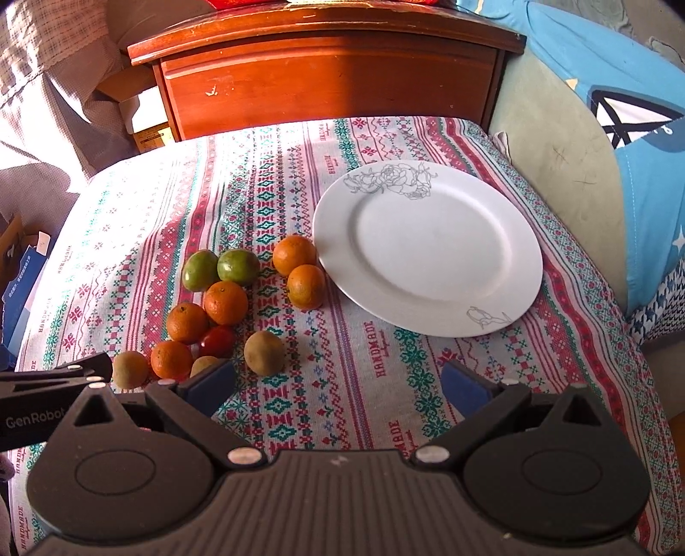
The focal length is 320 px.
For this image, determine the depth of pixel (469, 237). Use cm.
27

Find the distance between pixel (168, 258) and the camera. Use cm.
26

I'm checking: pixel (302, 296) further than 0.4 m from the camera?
No

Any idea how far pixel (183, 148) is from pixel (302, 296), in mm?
284

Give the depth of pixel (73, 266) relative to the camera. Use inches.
10

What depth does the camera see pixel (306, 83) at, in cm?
33

